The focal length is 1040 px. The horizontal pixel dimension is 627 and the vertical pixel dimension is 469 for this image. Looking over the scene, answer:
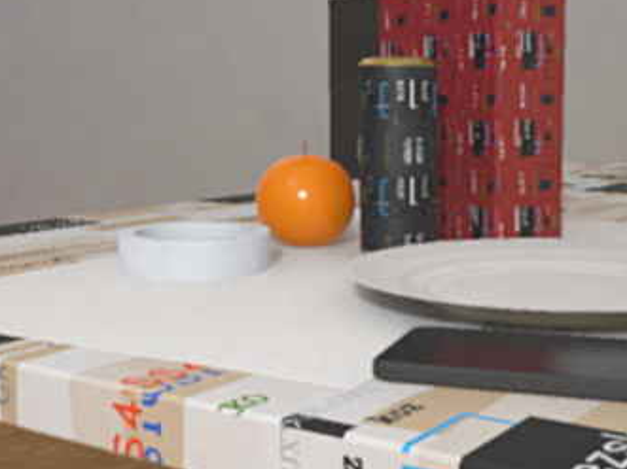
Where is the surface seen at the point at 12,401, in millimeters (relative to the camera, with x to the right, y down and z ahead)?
(-128, 71, 447)

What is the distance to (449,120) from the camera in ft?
2.504

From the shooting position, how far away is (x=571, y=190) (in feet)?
3.883

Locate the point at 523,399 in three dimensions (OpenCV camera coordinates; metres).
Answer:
(0.077, 0.060, 0.376)

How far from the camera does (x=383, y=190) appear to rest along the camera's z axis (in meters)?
0.685

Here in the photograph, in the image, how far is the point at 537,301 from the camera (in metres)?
0.529

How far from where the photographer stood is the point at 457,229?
0.764 meters

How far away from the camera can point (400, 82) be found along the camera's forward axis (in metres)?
0.673

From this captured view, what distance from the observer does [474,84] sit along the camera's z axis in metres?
0.732

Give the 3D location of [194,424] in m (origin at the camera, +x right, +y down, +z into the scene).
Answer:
(-0.044, 0.070, 0.384)

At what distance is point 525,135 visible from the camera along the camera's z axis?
727 mm

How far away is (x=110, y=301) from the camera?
56.7cm
